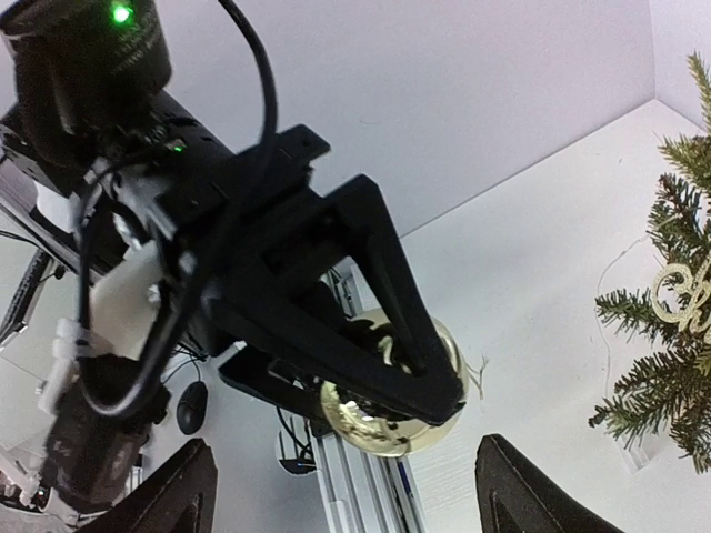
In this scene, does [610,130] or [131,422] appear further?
[610,130]

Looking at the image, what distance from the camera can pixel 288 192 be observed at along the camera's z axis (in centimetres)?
11.3

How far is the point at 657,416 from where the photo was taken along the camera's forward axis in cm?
17.9

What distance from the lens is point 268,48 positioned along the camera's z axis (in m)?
0.405

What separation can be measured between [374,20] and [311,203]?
0.413 m

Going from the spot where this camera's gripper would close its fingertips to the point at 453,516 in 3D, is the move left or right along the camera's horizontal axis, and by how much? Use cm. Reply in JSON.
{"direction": "right", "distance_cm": 12.3}

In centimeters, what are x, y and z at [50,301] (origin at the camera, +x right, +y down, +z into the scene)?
(-101.3, 11.6, 102.8)

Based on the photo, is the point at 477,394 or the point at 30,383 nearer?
the point at 477,394

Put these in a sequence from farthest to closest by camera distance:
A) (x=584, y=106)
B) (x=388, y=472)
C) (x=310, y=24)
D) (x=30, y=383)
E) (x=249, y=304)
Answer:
(x=30, y=383) > (x=584, y=106) > (x=388, y=472) > (x=310, y=24) > (x=249, y=304)

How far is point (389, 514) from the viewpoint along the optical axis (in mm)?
394

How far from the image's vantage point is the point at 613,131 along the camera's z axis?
549mm

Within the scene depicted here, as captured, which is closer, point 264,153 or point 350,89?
point 264,153

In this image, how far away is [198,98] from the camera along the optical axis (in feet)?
1.414

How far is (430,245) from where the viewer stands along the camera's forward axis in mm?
620

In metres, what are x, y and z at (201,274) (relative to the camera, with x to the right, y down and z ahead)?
(-0.037, 0.002, 0.091)

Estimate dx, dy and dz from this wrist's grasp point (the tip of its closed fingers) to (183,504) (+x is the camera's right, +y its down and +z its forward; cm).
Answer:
(-3.8, 0.4, -2.0)

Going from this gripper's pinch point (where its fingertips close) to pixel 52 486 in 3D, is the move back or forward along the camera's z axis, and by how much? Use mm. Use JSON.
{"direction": "back", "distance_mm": 20}

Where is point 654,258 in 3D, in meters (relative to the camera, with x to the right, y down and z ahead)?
(0.418, -0.013, 0.405)

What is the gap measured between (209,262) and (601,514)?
0.446 m

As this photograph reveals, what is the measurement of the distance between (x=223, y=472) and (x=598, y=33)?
94.4 cm

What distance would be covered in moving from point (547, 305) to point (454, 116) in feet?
0.986

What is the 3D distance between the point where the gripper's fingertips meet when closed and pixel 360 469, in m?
0.411

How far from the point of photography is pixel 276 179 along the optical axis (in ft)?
0.369

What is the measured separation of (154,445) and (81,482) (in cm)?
72.4

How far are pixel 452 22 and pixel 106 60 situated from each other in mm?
468

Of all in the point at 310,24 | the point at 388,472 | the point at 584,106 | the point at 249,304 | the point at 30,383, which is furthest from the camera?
the point at 30,383

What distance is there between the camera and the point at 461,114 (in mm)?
519
